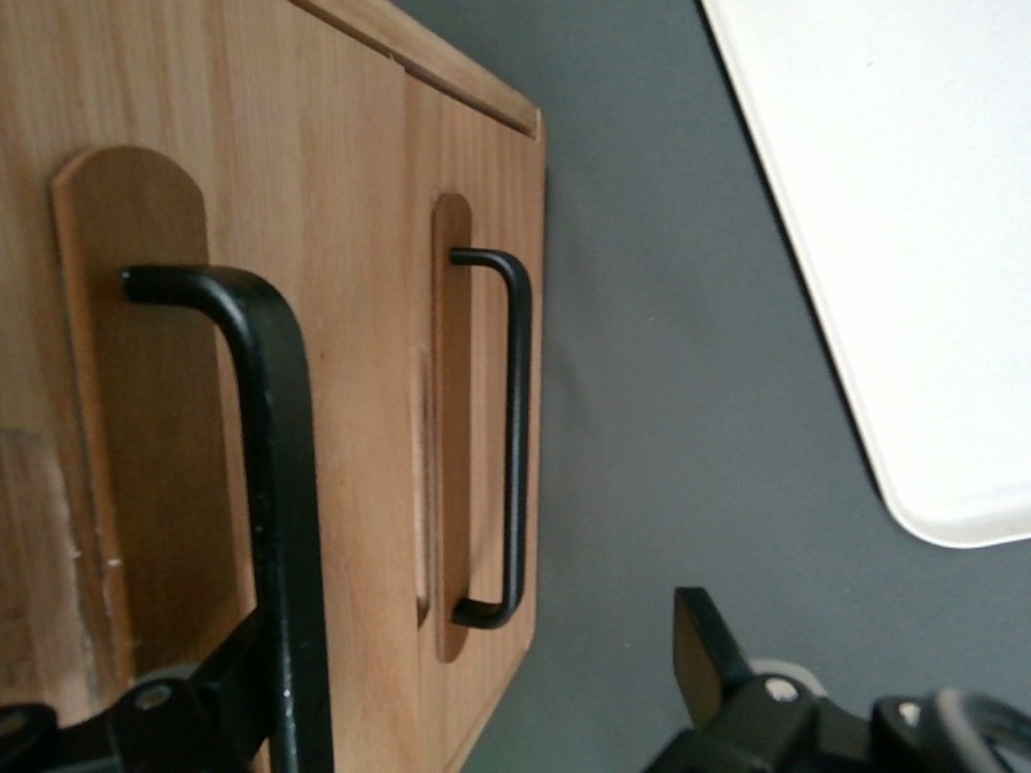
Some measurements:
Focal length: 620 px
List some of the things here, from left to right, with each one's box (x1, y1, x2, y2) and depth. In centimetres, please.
1. wooden cabinet: [0, 0, 544, 771], 17.3 cm
2. white tray: [704, 0, 1031, 548], 30.1 cm

